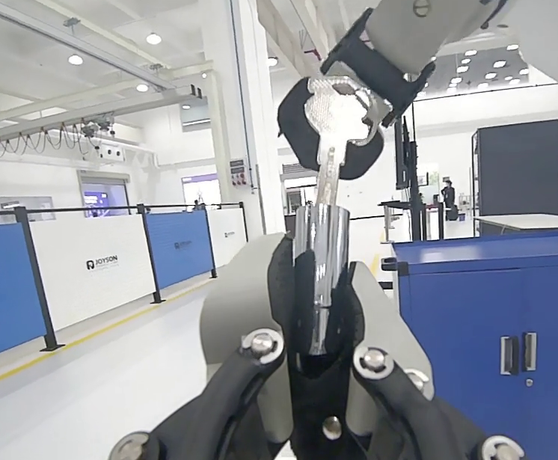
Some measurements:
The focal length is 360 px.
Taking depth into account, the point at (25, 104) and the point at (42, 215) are 3.72 m apart.
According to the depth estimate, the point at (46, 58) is 5.94 m from the camera.
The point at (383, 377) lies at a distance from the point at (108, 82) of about 7.34 m.
